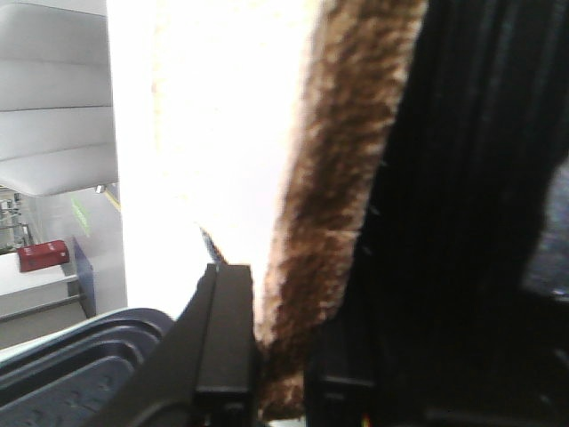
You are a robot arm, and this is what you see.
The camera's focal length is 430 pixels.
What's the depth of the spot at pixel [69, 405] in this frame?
6.0 inches
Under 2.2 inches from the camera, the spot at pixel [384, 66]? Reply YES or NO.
NO
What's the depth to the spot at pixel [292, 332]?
3.4 inches
